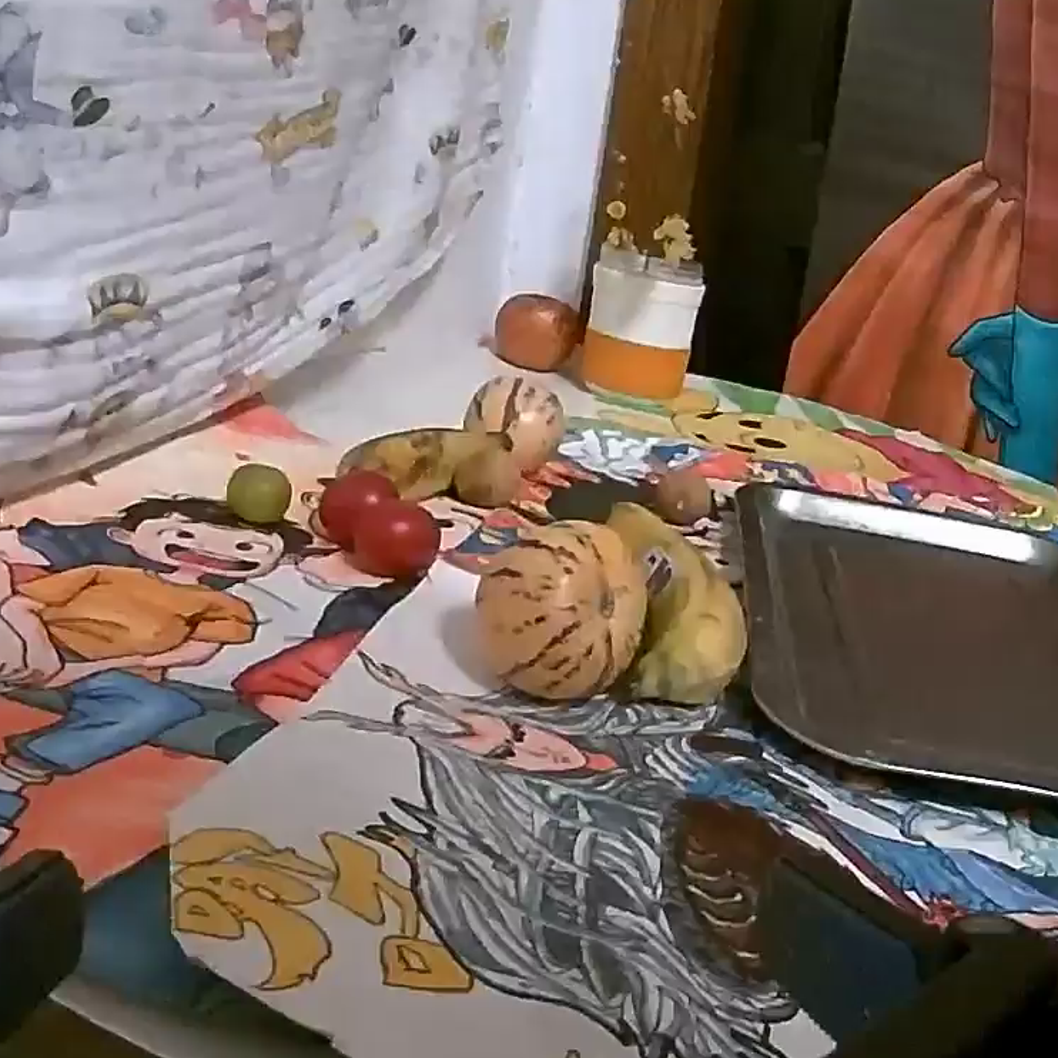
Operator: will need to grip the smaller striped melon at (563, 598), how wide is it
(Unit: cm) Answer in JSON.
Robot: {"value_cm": 5.1}
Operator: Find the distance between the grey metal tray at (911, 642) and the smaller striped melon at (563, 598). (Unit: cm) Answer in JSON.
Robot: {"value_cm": 20.1}
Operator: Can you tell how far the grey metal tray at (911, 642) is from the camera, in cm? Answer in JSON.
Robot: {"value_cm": 41.2}
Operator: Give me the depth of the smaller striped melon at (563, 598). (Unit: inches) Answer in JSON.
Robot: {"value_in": 11.8}
